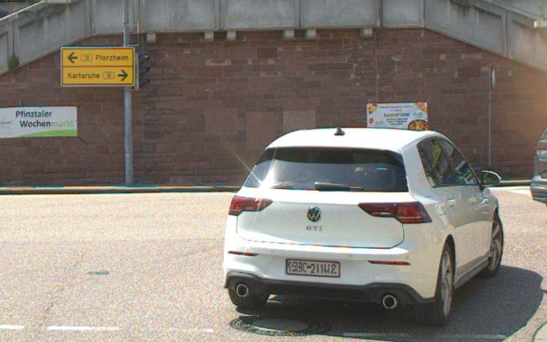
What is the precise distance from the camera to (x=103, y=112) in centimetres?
2892

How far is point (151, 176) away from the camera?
96.1 ft

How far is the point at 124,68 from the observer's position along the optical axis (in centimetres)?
2851

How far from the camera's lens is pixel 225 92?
2956 cm

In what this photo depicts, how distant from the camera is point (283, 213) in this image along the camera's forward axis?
315 inches

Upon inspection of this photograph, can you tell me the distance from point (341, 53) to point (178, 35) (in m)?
4.58

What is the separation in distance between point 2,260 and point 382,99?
65.0 ft

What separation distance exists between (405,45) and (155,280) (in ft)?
68.9

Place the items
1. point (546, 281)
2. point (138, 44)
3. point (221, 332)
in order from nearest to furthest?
point (221, 332)
point (546, 281)
point (138, 44)

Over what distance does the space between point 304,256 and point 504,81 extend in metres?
23.6

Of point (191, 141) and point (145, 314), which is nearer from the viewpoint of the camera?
point (145, 314)

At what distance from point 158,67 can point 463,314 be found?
21407mm

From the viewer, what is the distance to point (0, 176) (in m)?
28.9

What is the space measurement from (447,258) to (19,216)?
10322 millimetres

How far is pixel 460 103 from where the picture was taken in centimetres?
3029

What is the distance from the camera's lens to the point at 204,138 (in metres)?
29.5

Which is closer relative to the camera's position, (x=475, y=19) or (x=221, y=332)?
(x=221, y=332)

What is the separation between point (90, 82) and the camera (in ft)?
93.2

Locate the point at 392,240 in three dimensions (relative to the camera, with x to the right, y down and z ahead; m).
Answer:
(0.85, 0.48, 7.80)

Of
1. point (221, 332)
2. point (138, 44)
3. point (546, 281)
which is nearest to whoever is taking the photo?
point (221, 332)

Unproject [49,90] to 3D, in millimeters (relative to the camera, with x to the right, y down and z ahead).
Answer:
(-6157, -2097, 28700)

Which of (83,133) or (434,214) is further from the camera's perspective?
(83,133)

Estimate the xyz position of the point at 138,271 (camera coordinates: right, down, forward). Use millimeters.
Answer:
(-1369, 968, 10658)
